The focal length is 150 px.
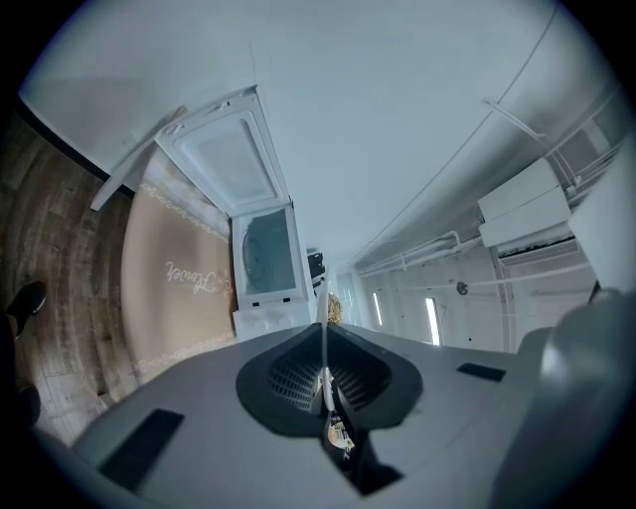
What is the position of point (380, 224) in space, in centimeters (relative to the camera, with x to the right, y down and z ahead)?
(79.5, -37.3, 191.1)

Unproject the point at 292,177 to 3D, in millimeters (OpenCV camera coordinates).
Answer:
(-166, -444, 829)

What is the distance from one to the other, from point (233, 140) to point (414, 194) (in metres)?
1.479

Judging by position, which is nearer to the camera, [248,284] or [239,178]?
[239,178]

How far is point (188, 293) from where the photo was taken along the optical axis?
267 millimetres

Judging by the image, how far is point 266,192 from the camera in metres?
0.435

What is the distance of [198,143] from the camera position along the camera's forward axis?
22.6 centimetres

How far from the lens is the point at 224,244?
17.83 inches

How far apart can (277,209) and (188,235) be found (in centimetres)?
29.2

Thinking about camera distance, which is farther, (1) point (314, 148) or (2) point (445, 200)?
(2) point (445, 200)

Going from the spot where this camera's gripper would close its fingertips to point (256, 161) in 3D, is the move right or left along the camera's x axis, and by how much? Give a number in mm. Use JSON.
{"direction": "left", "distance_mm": 166}

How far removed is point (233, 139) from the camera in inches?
9.89

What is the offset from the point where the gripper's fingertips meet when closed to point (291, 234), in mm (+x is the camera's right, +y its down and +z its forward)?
(-103, -112, 375)

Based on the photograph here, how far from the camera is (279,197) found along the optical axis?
45.6 centimetres

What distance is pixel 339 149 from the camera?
67.4 centimetres

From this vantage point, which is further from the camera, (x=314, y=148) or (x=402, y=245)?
(x=402, y=245)

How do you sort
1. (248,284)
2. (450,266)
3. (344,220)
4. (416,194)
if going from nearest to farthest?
(248,284) < (416,194) < (344,220) < (450,266)

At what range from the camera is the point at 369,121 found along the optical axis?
52.4 cm

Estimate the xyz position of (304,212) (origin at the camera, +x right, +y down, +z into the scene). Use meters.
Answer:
(-0.141, -0.350, 1.286)

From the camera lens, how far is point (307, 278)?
499 mm

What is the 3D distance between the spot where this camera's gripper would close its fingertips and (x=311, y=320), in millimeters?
328

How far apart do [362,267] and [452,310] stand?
3.600m

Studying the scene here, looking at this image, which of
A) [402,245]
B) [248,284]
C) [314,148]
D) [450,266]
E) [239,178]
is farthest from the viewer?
[402,245]

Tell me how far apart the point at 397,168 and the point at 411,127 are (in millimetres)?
324

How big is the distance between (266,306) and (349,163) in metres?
0.834

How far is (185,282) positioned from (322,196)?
100.8cm

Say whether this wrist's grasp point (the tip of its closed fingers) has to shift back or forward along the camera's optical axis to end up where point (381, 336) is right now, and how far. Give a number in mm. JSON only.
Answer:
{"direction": "back", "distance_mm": 31}
